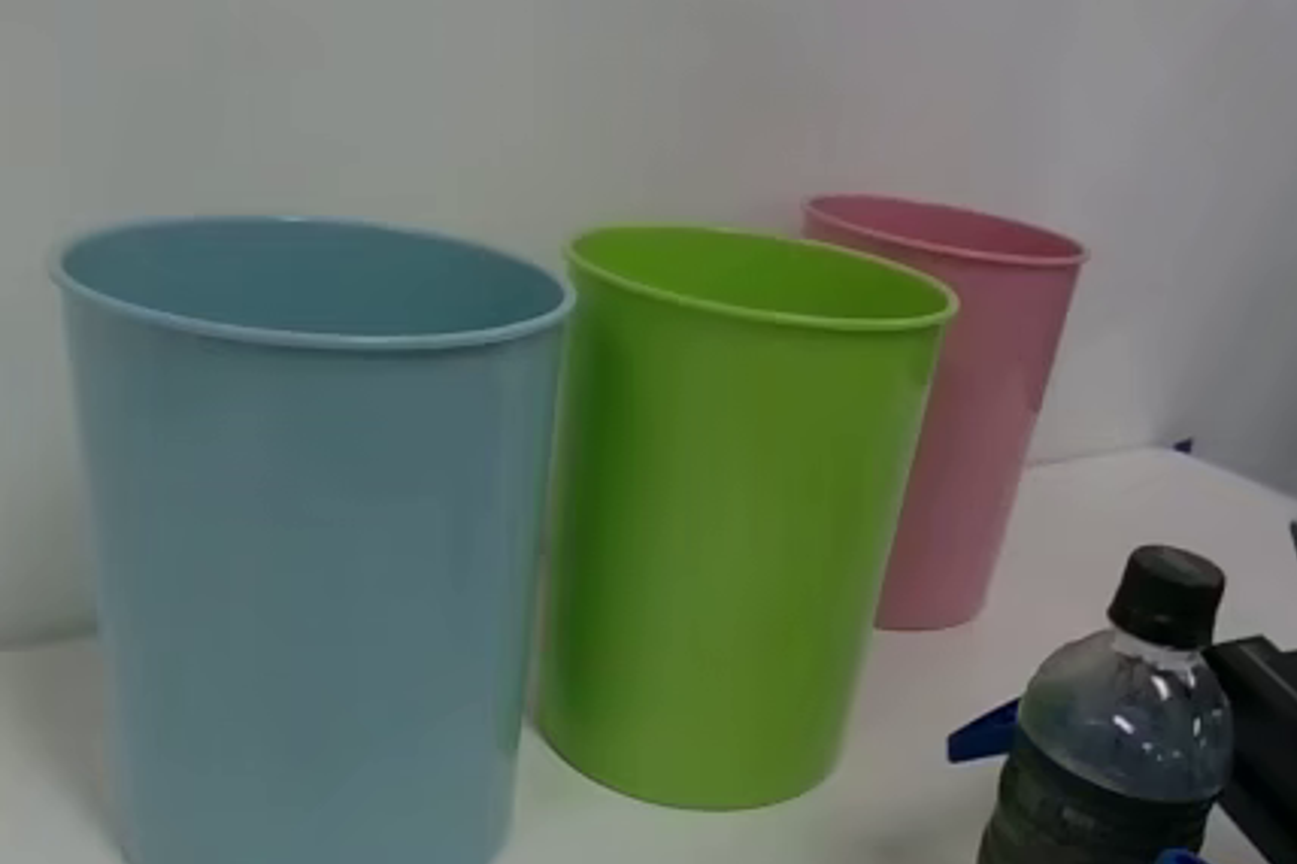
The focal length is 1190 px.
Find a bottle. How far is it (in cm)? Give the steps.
Pixel: (1089, 841)
Edges: (1002, 773), (1200, 839)
Size in pixels = √((1200 − 1002)² + (839 − 773)²) = 209 px
Actual size ≈ 5.8 cm
Depth = focal length × actual size ÷ size in pixels = 1190 × 5.8 ÷ 209 = 33.0 cm
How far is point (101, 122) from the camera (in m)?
0.45
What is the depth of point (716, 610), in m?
0.46
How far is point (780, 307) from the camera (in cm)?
56.6
